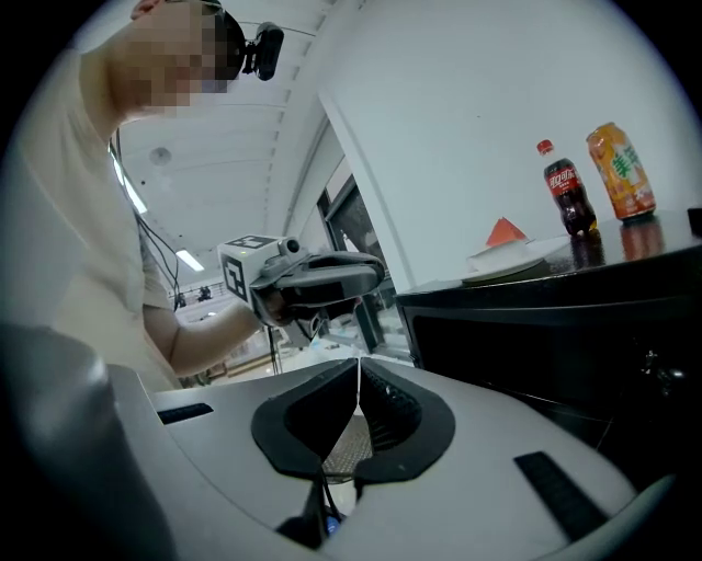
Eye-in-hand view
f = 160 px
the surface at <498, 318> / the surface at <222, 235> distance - 365 centimeters
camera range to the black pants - not found
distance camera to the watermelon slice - 25 centimeters
